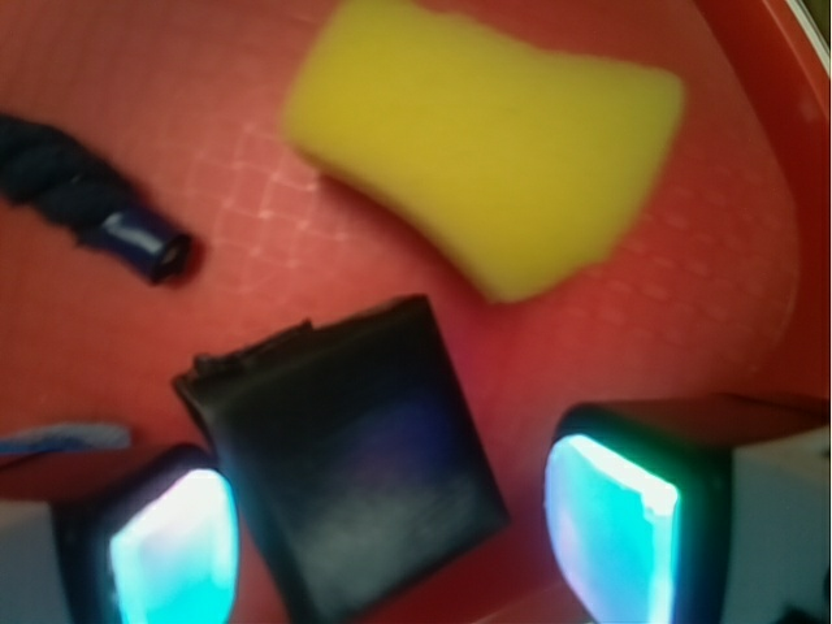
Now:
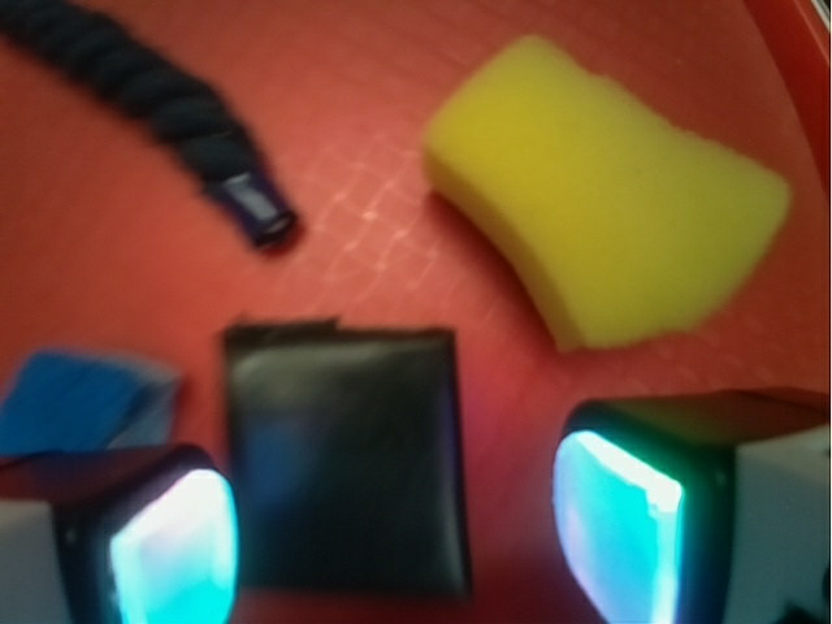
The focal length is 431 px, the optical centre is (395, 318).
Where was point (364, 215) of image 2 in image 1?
[260, 215]
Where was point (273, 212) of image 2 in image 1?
[161, 242]
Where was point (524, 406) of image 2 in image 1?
[471, 361]
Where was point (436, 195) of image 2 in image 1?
[325, 177]
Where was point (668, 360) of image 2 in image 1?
[599, 278]
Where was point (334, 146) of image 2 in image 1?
[206, 150]
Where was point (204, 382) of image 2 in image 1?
[153, 430]
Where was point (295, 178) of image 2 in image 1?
[176, 197]
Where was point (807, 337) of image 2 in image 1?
[734, 217]
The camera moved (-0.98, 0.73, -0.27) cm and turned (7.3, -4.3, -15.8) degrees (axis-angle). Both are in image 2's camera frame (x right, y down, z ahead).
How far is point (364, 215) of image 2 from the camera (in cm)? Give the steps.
Match in image 1: (260, 215)
Lens distortion: small
Without the rotation = (260, 215) rotated by (-7.3, 4.3, 15.8) degrees = (322, 245)
Parallax in x = 322 - 364 = -42 px
Pixels from centre = 322 - 395 = -73 px
Depth = (focal length · move right - pixels from centre · move ahead) / parallax = (431 · (-0.98) - (-73) · (-0.27)) / (-42) = (-422.38 - 19.71) / (-42) = -442.09 / (-42) = 10.5 cm
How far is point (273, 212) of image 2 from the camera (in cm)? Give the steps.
Match in image 1: (161, 242)
Lens distortion: small
Without the rotation = (161, 242) rotated by (-7.3, 4.3, 15.8) degrees = (226, 246)
Parallax in x = 226 - 273 = -47 px
Pixels from centre = 226 - 395 = -169 px
Depth = (focal length · move right - pixels from centre · move ahead) / parallax = (431 · (-0.98) - (-169) · (-0.27)) / (-47) = (-422.38 - 45.63) / (-47) = -468.01 / (-47) = 10.0 cm
